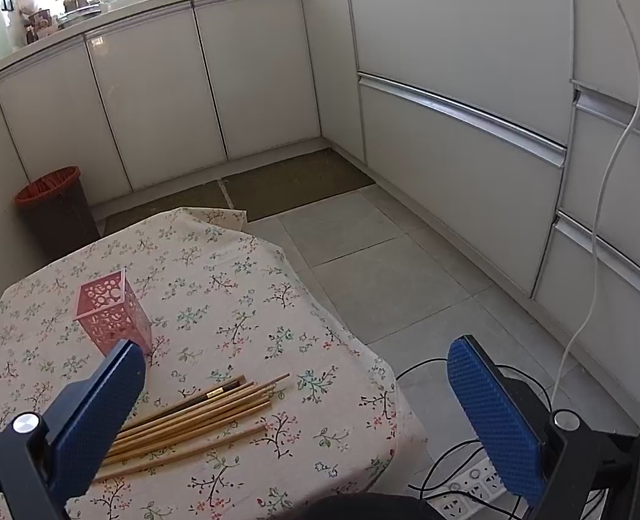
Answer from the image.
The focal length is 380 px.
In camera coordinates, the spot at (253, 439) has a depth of 36.6 cm.
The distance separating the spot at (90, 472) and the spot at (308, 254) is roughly 97.3 cm.
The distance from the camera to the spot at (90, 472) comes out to 6.9 cm.
